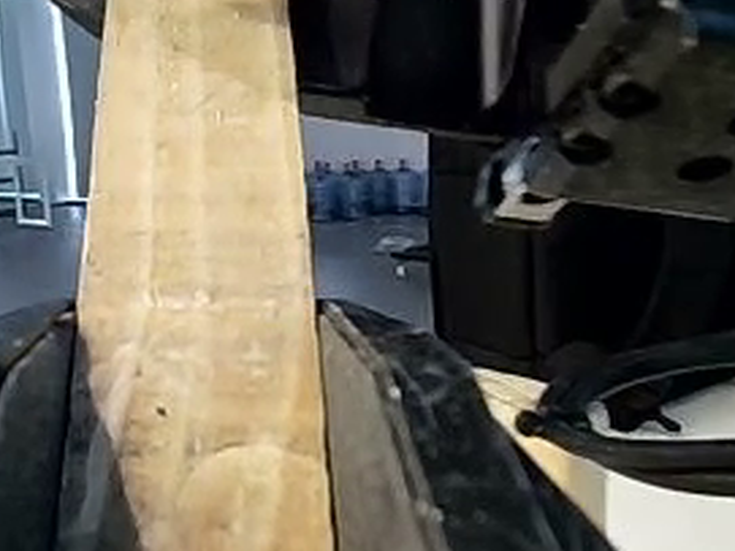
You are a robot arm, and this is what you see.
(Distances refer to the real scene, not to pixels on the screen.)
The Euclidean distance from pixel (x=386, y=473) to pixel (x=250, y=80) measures 6.6 cm.
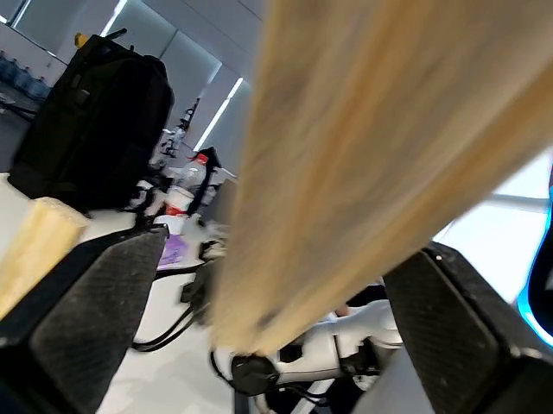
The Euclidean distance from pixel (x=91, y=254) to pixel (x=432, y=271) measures 8.3 cm.
